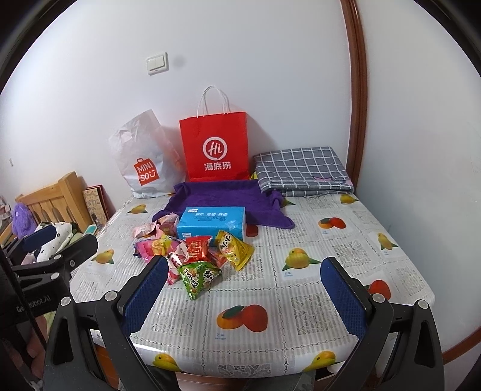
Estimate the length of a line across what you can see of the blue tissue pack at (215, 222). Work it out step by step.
True size ≈ 15.7 cm
Endpoints: (178, 221), (246, 223)
Apparent size = √((246 − 178)² + (223 − 221)²) = 68 px
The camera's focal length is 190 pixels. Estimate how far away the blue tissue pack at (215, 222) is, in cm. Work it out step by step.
Distance = focal length × true size ÷ apparent size = 190 × 15.7 ÷ 68 = 43.9 cm
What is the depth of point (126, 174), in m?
0.611
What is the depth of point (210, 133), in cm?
57.5
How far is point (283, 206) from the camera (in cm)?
55.0
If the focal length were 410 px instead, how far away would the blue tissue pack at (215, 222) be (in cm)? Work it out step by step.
Distance = focal length × true size ÷ apparent size = 410 × 15.7 ÷ 68 = 94.7 cm
